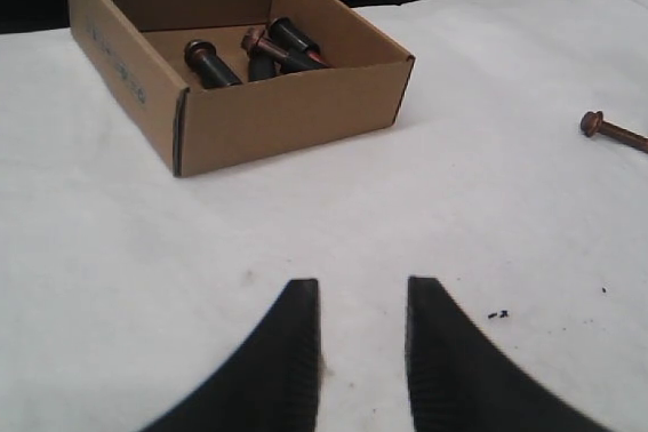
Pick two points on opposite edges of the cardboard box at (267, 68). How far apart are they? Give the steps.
True span: about 18.3 cm
Edges: (93, 64), (409, 72)
Span in the image = sqrt((409 - 93)^2 + (72 - 64)^2) = 316 px
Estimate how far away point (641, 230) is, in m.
0.337
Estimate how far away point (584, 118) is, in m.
0.420
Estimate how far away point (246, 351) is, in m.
0.086
